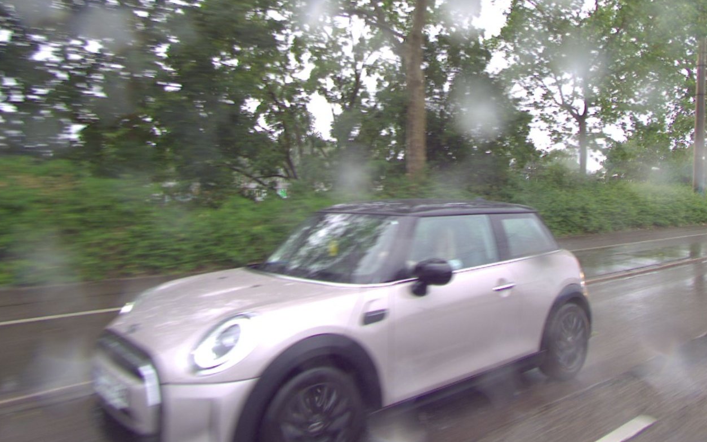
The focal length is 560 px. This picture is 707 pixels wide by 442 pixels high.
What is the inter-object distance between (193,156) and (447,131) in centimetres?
613

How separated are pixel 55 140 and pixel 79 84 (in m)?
1.39

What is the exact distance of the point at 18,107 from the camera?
33.8 feet

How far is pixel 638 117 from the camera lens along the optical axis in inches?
725

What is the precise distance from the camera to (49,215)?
8.27m

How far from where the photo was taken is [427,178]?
1369cm

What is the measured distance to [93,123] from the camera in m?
11.3

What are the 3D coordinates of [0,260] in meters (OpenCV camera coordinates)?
(-4.76, 0.50, 7.99)

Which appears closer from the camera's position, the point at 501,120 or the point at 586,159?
the point at 501,120

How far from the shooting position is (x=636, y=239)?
15471mm

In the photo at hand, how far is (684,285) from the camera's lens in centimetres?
871

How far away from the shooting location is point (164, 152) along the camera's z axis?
13340 mm

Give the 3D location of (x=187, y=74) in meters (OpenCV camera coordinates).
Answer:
(-3.24, -2.79, 11.08)

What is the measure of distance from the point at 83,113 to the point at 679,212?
2084cm

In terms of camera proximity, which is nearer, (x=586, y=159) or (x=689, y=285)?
(x=689, y=285)

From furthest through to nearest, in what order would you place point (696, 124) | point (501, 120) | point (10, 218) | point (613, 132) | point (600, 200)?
point (696, 124) → point (613, 132) → point (600, 200) → point (501, 120) → point (10, 218)

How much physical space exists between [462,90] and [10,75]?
10.9 meters

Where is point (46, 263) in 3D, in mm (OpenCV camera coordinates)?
(-4221, 551, 8099)

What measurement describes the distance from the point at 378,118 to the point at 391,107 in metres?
0.41

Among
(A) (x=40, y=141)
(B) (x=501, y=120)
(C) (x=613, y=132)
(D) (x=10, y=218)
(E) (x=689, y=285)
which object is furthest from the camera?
(C) (x=613, y=132)

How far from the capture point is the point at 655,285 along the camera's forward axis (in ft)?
28.0

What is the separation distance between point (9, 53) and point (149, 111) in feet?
8.38
